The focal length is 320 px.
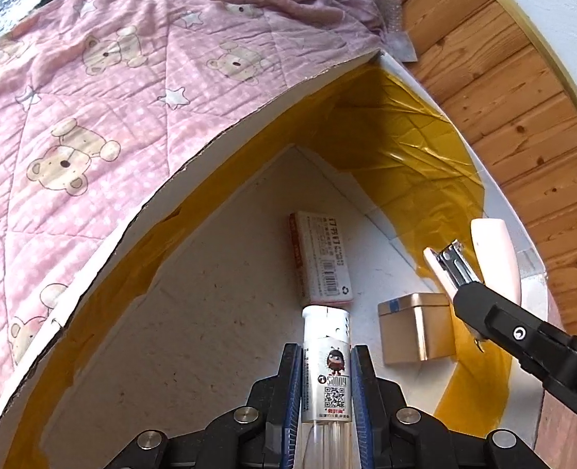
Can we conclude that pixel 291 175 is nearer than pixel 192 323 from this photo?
No

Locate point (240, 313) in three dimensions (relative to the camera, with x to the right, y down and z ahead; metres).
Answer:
(-0.031, 0.049, 0.195)

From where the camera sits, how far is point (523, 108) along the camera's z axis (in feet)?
1.253

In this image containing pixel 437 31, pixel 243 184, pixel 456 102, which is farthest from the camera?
pixel 456 102

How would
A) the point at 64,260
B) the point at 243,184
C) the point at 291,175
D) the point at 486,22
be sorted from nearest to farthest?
the point at 64,260 < the point at 243,184 < the point at 291,175 < the point at 486,22

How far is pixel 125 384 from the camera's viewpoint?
147mm

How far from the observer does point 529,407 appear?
13.4 centimetres

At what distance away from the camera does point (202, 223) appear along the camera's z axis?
0.203m

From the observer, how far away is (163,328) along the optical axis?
0.170 m

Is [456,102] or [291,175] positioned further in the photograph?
[456,102]

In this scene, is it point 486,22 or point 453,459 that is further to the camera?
point 486,22

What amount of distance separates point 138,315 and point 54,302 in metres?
0.054

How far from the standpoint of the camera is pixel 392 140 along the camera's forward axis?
0.214 metres

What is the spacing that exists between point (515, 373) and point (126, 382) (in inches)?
9.96

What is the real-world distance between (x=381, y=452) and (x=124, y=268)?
0.102m

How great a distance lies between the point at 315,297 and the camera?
0.683 ft

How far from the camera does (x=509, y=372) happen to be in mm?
171

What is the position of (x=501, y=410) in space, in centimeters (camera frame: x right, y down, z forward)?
(13.9, 11.4, 15.1)

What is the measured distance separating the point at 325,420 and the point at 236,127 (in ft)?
0.340

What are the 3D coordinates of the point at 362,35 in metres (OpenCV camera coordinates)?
(0.102, -0.308, 0.410)

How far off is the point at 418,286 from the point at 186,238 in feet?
0.701

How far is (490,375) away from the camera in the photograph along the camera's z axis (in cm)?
18.2

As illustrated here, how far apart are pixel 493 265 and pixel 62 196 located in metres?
0.247
